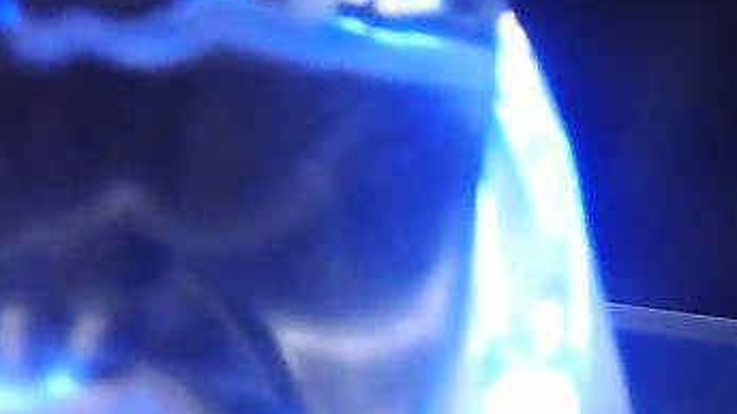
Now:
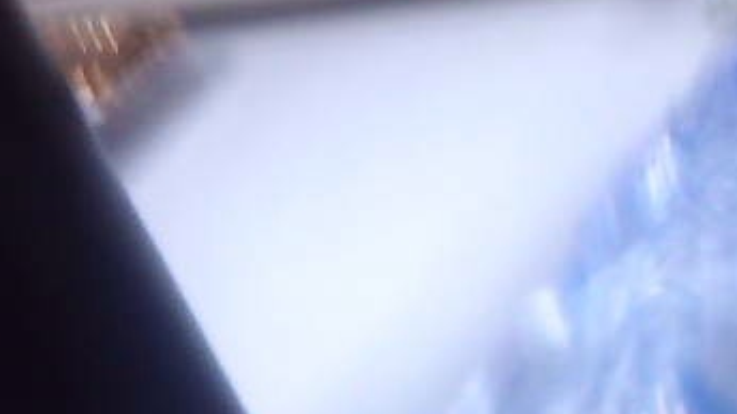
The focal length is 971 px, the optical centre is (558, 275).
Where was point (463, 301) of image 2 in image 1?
out of view
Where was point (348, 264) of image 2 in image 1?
out of view
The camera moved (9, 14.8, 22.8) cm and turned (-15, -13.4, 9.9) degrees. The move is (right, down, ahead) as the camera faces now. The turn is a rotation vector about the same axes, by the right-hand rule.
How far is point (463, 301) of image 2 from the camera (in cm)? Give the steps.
Match in image 1: out of view, so can't triangulate
Estimated depth: about 23.9 cm
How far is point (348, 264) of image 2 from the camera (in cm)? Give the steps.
Match in image 1: out of view, so can't triangulate
Estimated depth: about 26.2 cm
